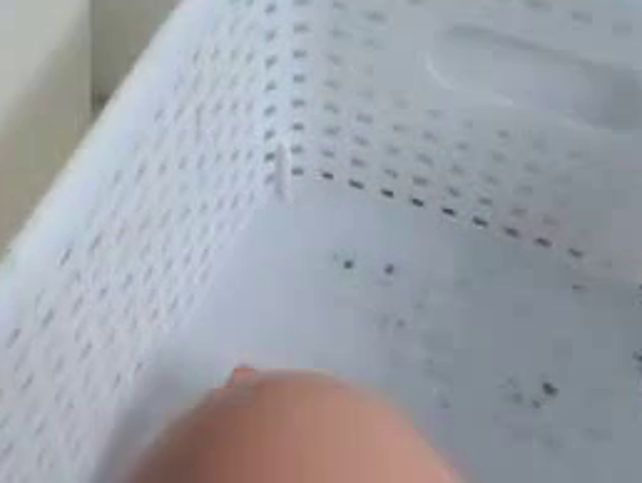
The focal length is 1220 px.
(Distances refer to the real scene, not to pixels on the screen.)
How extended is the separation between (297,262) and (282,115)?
0.126 ft

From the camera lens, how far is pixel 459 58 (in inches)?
11.64

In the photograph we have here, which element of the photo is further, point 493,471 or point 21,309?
point 493,471

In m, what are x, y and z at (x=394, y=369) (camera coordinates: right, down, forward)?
(0.018, 0.032, 0.302)

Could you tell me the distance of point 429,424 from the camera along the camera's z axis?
292mm

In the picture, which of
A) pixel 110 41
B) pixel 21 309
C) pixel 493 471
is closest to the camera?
pixel 21 309

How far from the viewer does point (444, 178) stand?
1.052ft

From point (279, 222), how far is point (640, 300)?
96 mm

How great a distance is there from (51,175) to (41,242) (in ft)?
0.263

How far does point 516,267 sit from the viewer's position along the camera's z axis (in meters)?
0.323

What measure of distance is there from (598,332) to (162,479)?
0.221 meters

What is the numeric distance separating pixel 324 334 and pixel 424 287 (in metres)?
0.030

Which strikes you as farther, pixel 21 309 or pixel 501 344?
pixel 501 344

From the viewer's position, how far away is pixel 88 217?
228 mm

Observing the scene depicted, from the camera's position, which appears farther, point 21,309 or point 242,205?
point 242,205

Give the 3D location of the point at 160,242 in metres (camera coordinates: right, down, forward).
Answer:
(-0.035, 0.000, 0.269)

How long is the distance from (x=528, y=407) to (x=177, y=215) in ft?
0.318

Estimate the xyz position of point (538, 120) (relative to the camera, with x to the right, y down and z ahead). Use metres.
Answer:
(0.052, -0.029, 0.298)

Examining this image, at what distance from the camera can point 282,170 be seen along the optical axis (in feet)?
1.087

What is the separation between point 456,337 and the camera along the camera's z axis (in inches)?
12.15

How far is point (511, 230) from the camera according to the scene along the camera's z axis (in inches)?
12.78

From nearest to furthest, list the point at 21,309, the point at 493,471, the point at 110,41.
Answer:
the point at 21,309 → the point at 493,471 → the point at 110,41

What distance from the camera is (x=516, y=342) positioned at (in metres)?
0.309
